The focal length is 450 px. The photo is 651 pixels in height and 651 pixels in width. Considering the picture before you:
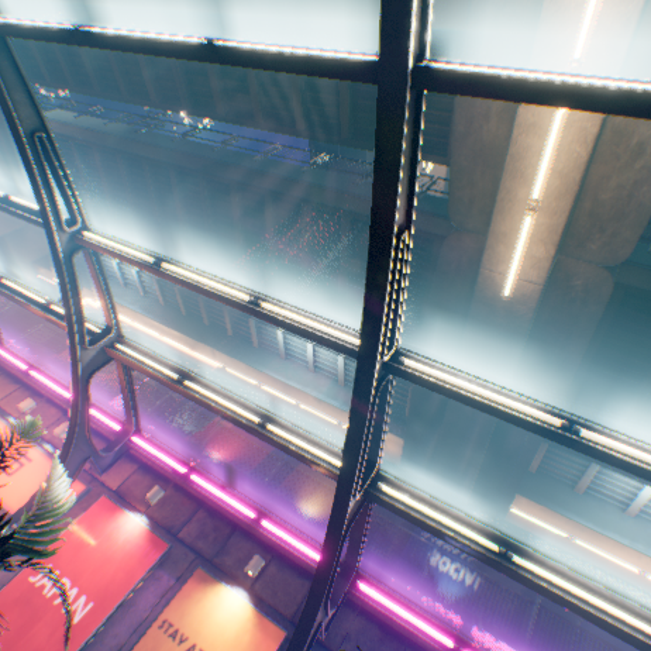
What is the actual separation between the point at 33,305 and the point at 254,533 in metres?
8.60

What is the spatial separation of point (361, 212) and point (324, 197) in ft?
5.72

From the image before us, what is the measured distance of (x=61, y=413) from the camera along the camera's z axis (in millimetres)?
14590

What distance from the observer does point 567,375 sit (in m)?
12.2

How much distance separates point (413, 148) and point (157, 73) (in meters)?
16.9

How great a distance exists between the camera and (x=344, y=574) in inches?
375

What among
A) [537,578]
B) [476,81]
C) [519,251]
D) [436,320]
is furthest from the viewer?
[436,320]

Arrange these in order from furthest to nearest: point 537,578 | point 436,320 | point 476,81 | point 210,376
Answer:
point 210,376 → point 436,320 → point 537,578 → point 476,81

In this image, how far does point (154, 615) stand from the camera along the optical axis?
10051 millimetres

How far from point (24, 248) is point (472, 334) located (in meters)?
30.1

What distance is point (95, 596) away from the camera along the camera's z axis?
10.2 meters

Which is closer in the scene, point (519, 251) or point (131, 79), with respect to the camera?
point (519, 251)

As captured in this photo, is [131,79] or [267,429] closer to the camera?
[267,429]

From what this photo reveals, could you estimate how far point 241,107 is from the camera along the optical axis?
16.3 m

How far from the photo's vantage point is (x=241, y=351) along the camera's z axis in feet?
77.2

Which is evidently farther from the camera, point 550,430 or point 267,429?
point 267,429

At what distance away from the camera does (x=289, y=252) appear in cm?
1903

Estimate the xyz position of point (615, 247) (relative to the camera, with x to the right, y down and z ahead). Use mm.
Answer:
(6677, -1780, 10391)

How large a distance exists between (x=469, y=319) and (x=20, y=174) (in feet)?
93.9

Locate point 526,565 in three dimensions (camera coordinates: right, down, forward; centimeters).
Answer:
(311, 373, 683)

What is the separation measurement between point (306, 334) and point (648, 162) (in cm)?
750

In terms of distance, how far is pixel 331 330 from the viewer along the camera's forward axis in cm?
682

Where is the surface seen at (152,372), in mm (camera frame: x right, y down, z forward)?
(-3895, 1089, 10196)
